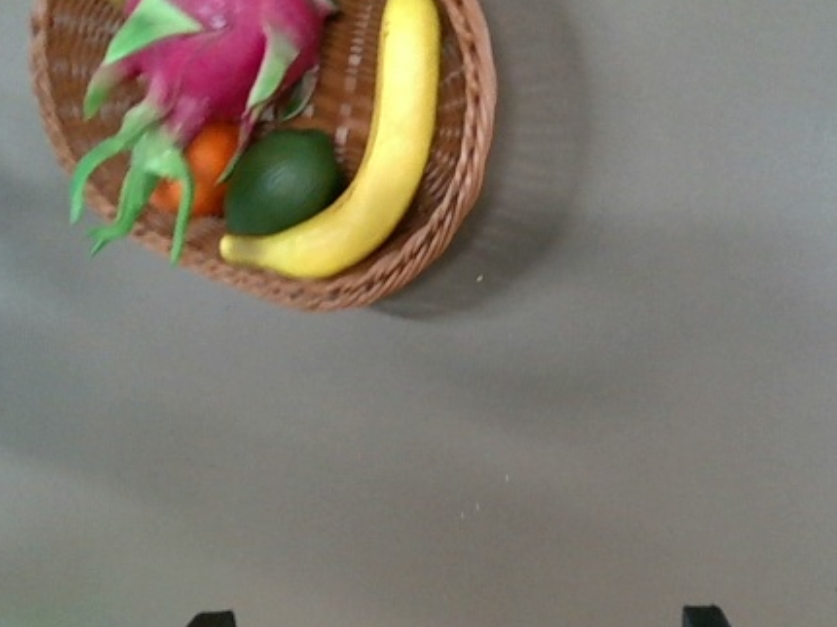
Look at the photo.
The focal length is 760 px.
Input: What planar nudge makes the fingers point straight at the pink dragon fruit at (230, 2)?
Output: 14.1 centimetres to the left, 21.9 centimetres up.
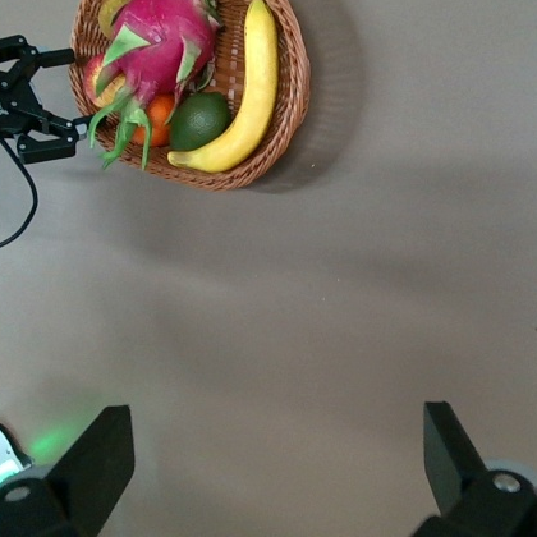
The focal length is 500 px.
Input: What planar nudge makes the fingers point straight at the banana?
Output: 8.4 centimetres to the left, 9.7 centimetres up.
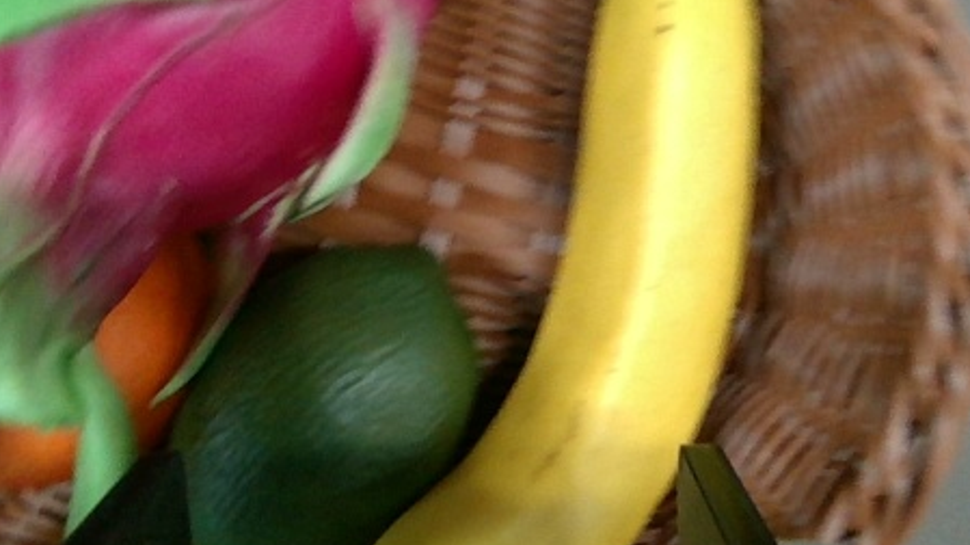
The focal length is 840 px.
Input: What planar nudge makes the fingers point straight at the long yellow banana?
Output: 2.0 centimetres to the right, 1.8 centimetres down.
